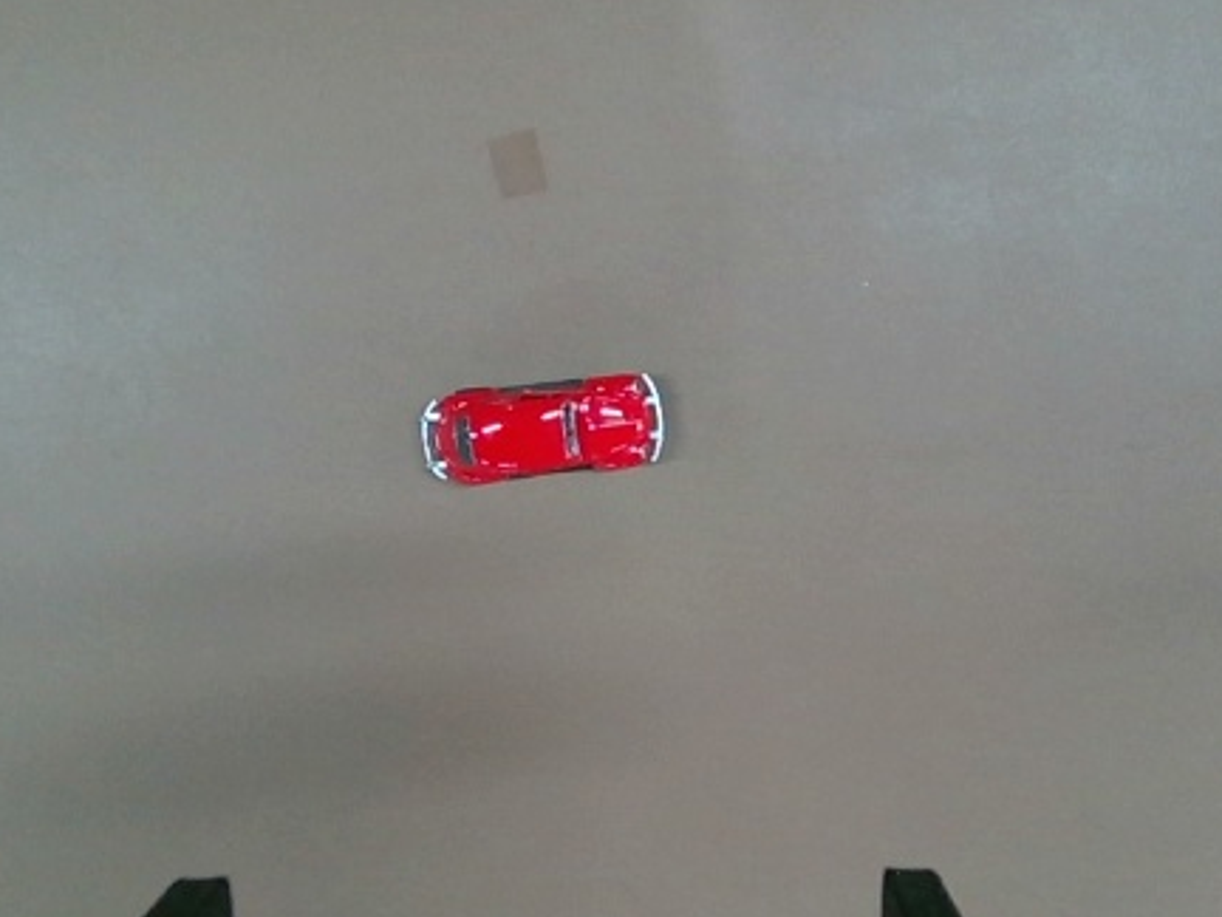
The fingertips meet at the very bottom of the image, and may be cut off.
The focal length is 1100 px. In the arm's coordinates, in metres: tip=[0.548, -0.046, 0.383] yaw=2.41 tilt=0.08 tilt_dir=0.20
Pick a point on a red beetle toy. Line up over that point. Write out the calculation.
Red beetle toy: pixel (538, 431)
Where the gripper would land: (650, 485)
Gap right in the picture: about -0.052 m
Gap up in the picture: about 0.031 m
Picture right, in the arm's axes = (cos(yaw), sin(yaw)) = (cos(2.41), sin(2.41)) = (-0.744, 0.668)
Picture up, in the arm's axes = (-sin(yaw), cos(yaw)) = (-0.668, -0.744)
Move = gap right * picture right + gap up * picture up = -0.052 * (-0.744, 0.668) + 0.031 * (-0.668, -0.744) = (0.018, -0.058) m
Target = tip + move = (0.548, -0.046) + (0.018, -0.058) = (0.566, -0.104) m
Distance to move = sqrt(0.018^2 + (-0.058)^2) = 0.061 m
Lined up before moving (within 0.02 m)? 0.061 >= 0.02, so no
